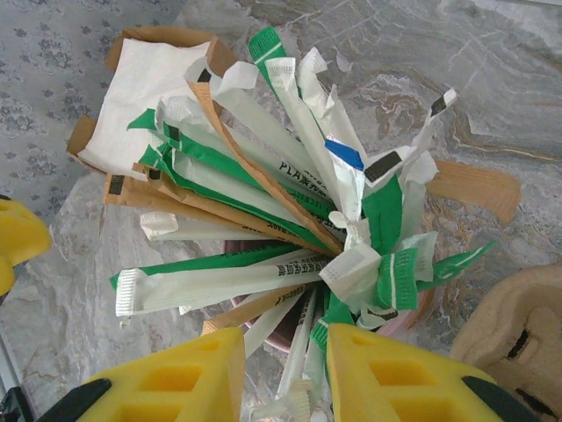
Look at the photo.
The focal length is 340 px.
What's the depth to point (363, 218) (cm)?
9.8cm or so.
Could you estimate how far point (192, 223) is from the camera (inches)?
Depth: 6.9in.
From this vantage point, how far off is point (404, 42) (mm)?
Estimated at 351mm.
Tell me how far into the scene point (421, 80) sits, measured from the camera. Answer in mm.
Roughly 332mm from the viewpoint.
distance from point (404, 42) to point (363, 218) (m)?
About 0.325m apart.
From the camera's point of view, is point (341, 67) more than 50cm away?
No.
